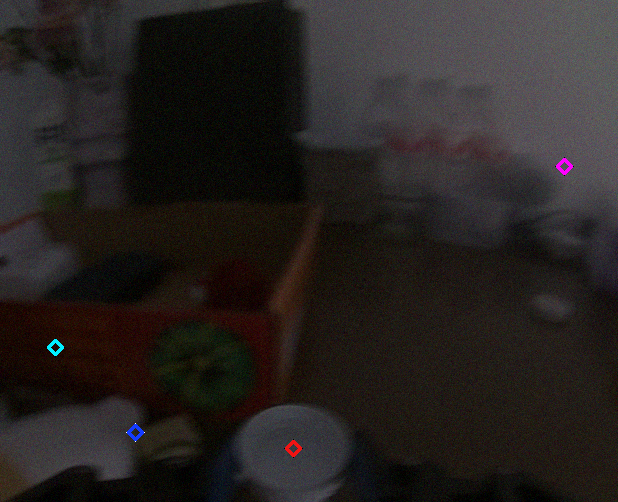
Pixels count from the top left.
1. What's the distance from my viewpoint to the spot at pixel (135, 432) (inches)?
About 8.0 in
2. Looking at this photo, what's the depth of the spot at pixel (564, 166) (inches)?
About 24.9 in
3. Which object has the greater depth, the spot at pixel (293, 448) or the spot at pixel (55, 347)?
The spot at pixel (55, 347)
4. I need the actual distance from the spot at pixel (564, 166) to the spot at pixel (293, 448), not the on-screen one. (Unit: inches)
About 27.4 in
